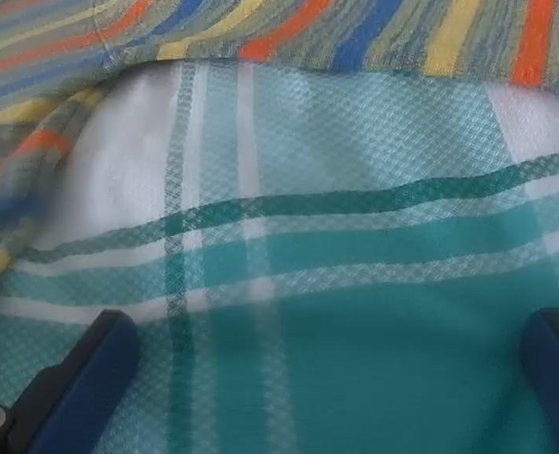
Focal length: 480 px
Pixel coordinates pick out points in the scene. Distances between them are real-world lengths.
If I drew a straight line from the spot at (491, 91) to the spot at (499, 451), how long would it be? No need to be exact.
Answer: roughly 4 inches
Say how far the spot at (153, 357) is from the spot at (358, 23). No need to be exact.
Answer: My estimate is 5 inches.
What depth would a depth sensor at the camera report for the spot at (153, 357)? No need to be exact.
Answer: 4 inches.
How far back from the lens is the spot at (439, 87)? No need to be exact.
Answer: Looks like 5 inches.
